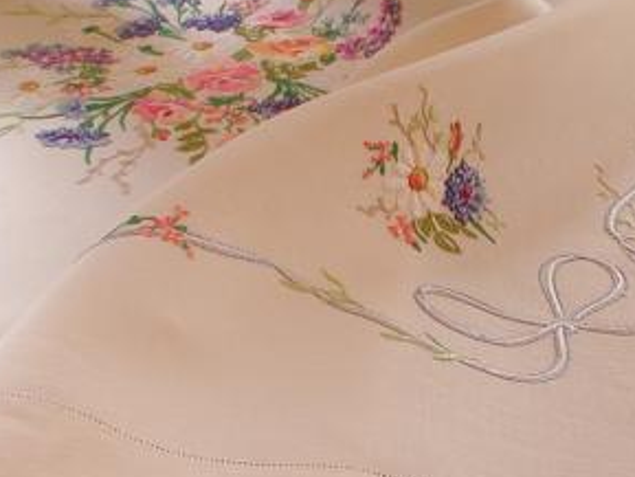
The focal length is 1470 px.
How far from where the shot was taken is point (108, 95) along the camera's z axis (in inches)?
32.6

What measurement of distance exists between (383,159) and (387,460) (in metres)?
0.19

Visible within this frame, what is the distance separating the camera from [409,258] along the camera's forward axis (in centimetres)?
65

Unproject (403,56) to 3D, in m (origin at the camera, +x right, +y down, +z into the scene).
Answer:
(0.04, -0.10, 0.77)

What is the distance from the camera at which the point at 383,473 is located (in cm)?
52

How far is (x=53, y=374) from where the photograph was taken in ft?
1.67

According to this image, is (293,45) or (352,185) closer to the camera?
(352,185)

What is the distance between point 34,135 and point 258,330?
0.26 meters

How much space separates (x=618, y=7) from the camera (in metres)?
0.79

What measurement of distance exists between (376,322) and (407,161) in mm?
110

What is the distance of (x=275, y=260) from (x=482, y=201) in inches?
5.4

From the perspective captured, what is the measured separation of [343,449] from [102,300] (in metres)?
0.11

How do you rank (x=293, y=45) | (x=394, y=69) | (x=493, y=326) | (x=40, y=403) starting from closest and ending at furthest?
(x=40, y=403)
(x=493, y=326)
(x=394, y=69)
(x=293, y=45)

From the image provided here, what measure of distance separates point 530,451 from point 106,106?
1.20ft

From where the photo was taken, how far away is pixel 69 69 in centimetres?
86

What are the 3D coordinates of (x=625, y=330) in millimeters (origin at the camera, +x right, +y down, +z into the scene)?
(130, 39, 619)

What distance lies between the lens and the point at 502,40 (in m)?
0.75

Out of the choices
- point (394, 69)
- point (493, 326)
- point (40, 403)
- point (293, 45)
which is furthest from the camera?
point (293, 45)

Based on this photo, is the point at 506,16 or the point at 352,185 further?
the point at 506,16

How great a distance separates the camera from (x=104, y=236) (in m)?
0.63

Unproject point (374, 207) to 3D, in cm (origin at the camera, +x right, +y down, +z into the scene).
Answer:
(3, -1, 66)

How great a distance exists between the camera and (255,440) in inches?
20.6
